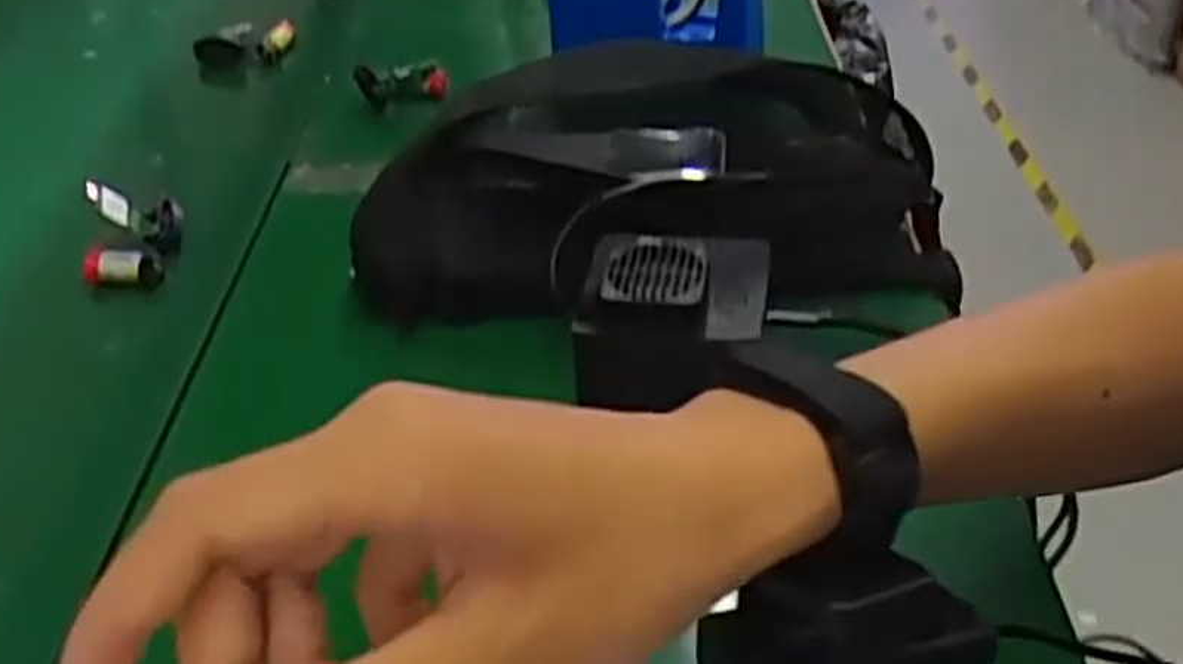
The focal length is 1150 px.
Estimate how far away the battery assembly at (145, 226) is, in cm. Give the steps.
Edges: (96, 179), (96, 287)
Actual size ≈ 5.6 cm
Size in the image = 287 − 179 = 108 px
Depth = focal length × actual size ÷ size in the image = 1150 × 5.6 ÷ 108 = 59.6 cm
